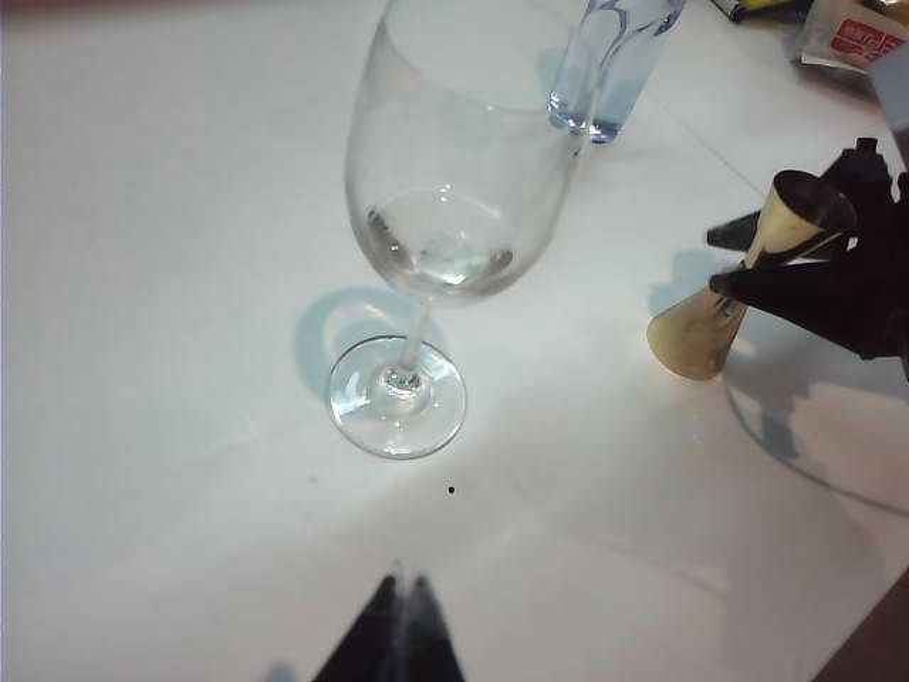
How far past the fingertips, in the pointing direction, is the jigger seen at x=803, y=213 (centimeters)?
24.5 centimeters or so.
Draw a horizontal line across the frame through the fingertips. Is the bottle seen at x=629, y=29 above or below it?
The bottle seen at x=629, y=29 appears above the fingertips in the frame.
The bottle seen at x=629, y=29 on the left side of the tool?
No.
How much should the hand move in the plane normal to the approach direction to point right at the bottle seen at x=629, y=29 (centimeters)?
It's 11.6 centimeters to the right and 5.2 centimeters up.
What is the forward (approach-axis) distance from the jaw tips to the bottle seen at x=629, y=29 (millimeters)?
425 millimeters ahead.
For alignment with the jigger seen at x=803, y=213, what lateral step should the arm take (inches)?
6.8 inches to the right, approximately.
